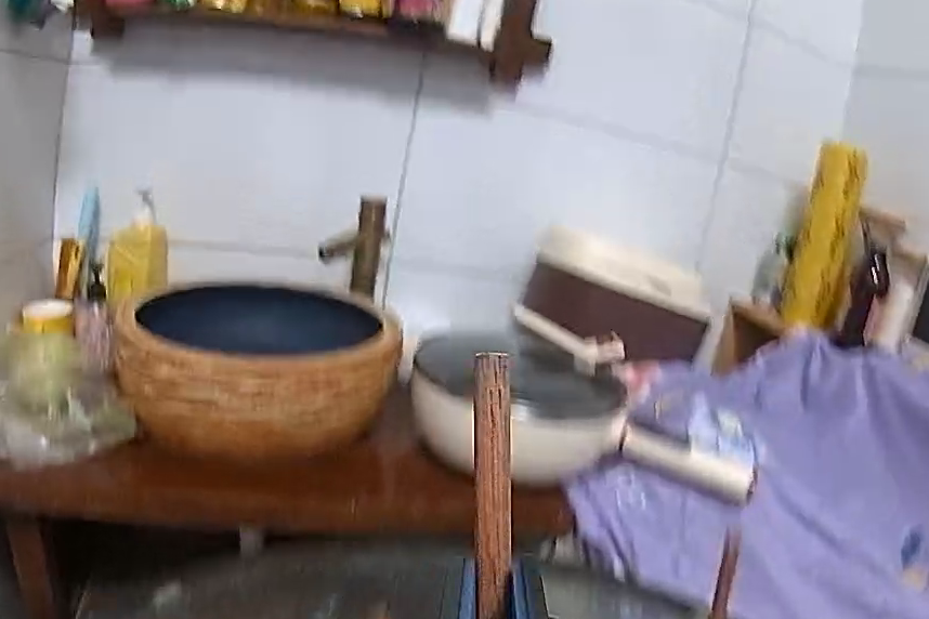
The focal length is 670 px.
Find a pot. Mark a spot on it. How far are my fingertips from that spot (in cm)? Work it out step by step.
Where the fingertips would meet: at (495, 576), depth ≈ 13.1 cm
Pot: at (566, 415), depth ≈ 77.8 cm
Forward = object depth - fingertip depth = 77.8 - 13.1 = 64.7 cm
Right of the fingertips ≈ 8.2 cm
Down from the fingertips ≈ -2.1 cm
Total distance = √(forward² + right² + down²) = √(64.7² + 8.2² + (-2.1)²) = 65.3 cm
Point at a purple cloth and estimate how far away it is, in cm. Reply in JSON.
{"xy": [874, 542], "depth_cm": 77.2}
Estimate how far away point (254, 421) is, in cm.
69.5
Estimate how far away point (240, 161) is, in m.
0.960
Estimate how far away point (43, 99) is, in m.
0.747
